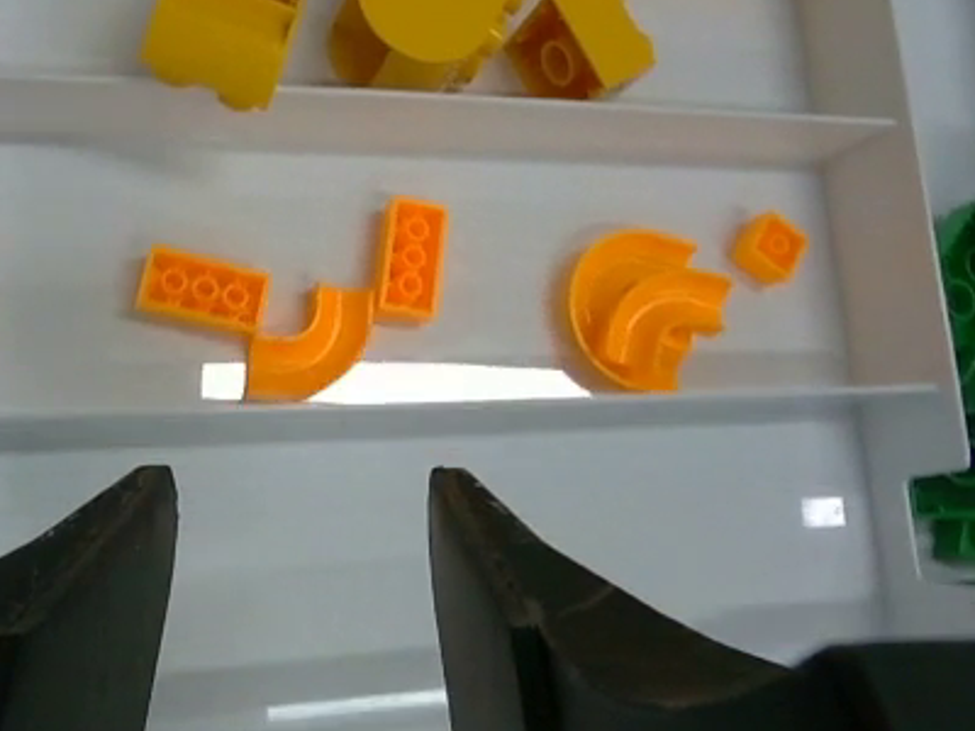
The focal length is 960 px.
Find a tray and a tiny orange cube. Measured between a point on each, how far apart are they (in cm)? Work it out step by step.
Tray: at (864, 84), depth ≈ 29.2 cm
Tiny orange cube: at (771, 247), depth ≈ 28.6 cm
Gap in the image plane ≈ 6.1 cm
Depth gap = 29.2 − 28.6 = 0.6 cm
Total distance = √(gap in the image plane² + depth gap²) = √(6.1² + 0.6²) = 6.1 cm
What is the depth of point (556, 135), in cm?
27.3
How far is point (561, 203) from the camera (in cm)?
28.3
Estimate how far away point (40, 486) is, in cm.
23.5
